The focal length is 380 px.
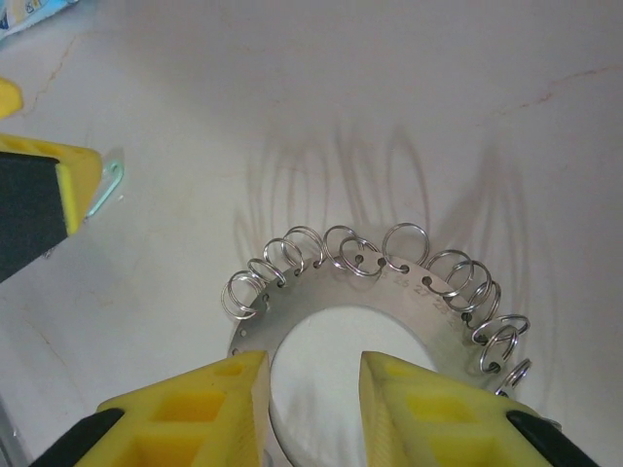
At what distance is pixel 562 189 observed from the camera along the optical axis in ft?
0.549

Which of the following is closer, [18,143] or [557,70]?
[18,143]

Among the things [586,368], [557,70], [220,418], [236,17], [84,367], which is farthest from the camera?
[236,17]

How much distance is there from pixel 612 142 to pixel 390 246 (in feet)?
0.345

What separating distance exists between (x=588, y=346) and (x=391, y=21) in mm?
192

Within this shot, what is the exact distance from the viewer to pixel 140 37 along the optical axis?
304 millimetres

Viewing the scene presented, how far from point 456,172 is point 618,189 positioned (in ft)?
0.214

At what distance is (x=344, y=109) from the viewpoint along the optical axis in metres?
0.218

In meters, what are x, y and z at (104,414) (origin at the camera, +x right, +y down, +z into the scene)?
(-0.034, 0.030, 0.062)

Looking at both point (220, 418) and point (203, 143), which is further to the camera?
point (203, 143)

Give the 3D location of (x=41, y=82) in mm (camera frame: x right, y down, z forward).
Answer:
(-244, -137, 344)

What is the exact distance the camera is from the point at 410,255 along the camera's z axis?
18.5 centimetres

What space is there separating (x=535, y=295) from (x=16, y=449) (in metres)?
0.329

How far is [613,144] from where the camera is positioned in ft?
0.537

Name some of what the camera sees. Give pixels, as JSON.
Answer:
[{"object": "silvery link-rimmed metal keyring", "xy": [389, 279]}]

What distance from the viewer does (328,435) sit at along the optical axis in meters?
0.181

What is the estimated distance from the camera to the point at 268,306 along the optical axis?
0.678 ft

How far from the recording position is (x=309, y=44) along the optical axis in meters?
0.238
